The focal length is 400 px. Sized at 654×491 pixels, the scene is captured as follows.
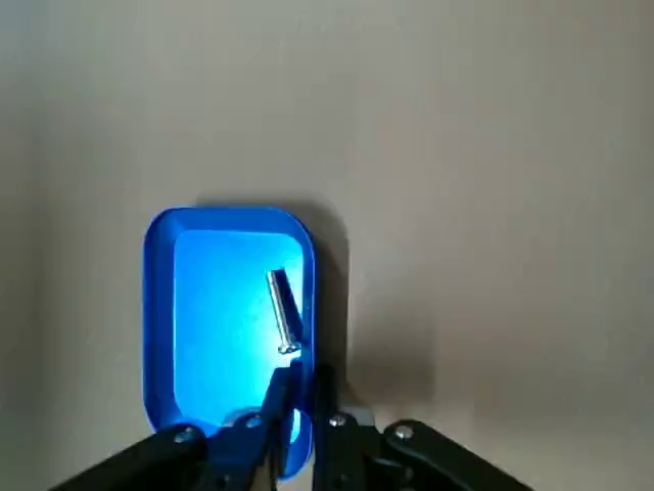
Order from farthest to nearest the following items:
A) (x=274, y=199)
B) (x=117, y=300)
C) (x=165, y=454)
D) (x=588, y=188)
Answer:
1. (x=117, y=300)
2. (x=274, y=199)
3. (x=588, y=188)
4. (x=165, y=454)

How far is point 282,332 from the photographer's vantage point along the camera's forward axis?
6.14 inches

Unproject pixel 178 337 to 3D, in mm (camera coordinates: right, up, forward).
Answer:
(-67, -40, 177)

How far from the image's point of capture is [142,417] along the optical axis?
204 millimetres

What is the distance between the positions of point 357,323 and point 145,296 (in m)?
0.09

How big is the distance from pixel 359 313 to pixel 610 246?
84mm

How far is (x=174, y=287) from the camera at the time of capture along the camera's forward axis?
0.18m

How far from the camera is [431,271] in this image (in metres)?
0.14

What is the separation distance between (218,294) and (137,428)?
0.10 m

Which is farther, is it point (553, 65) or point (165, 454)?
point (553, 65)

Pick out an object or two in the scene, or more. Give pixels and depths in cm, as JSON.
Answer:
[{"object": "small blue tray", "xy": [227, 307], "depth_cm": 16.9}, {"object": "long silver screw", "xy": [283, 313], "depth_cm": 15.6}]

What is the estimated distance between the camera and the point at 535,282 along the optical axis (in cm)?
12.5

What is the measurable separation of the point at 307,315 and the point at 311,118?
7.8 centimetres

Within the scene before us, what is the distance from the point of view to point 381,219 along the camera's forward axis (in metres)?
0.15

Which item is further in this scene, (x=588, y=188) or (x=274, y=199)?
(x=274, y=199)

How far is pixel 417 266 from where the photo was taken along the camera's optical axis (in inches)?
5.55

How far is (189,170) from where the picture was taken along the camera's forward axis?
0.603ft

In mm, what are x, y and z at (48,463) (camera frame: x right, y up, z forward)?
(-170, -131, 239)
